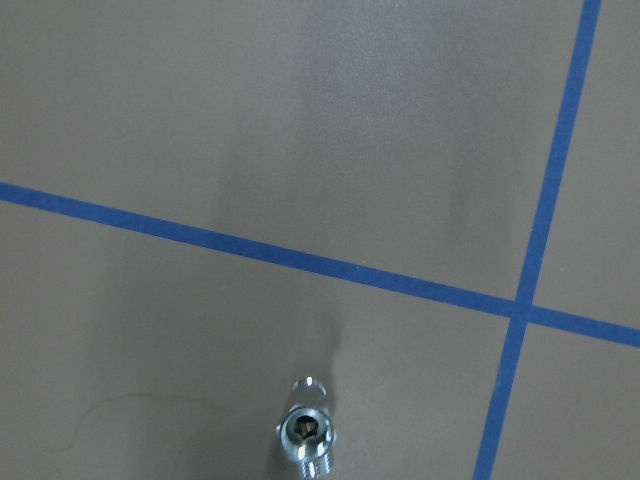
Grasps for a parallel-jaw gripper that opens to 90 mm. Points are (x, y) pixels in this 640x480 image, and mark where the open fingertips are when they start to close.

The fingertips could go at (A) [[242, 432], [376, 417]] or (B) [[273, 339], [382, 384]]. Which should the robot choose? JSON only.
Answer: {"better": "A", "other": "slips"}

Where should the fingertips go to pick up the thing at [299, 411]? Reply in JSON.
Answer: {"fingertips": [[261, 408], [354, 412]]}

